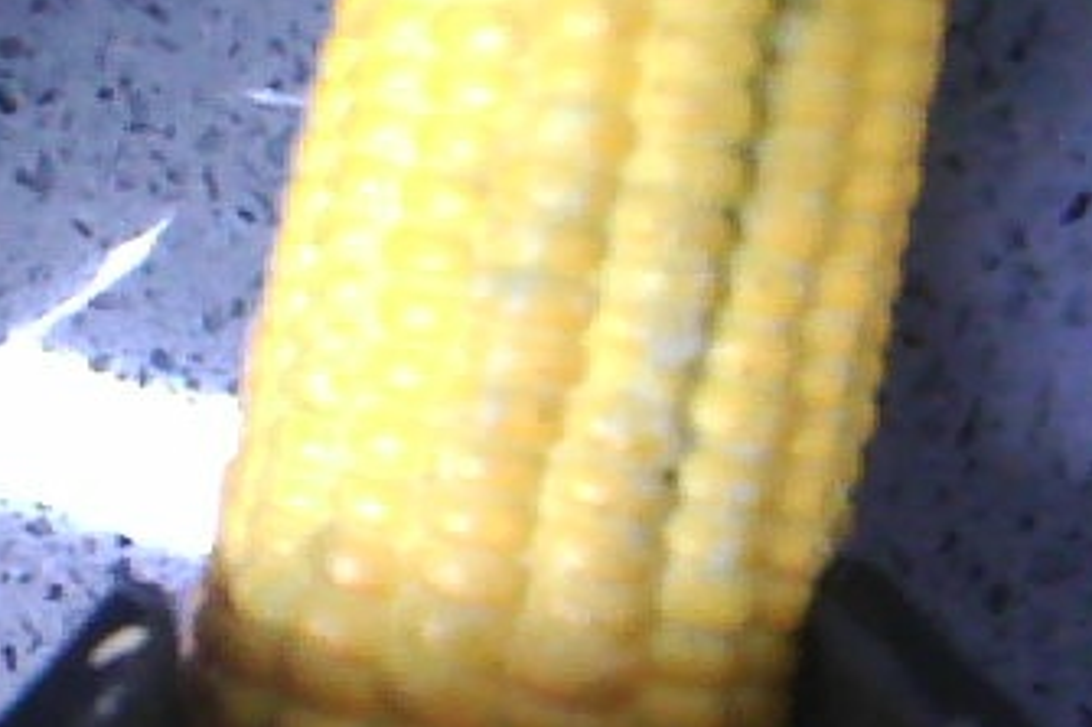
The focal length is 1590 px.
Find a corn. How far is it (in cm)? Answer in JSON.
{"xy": [565, 360], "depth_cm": 9.5}
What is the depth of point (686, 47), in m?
0.10
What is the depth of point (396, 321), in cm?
9.8
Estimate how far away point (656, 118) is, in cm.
9.6
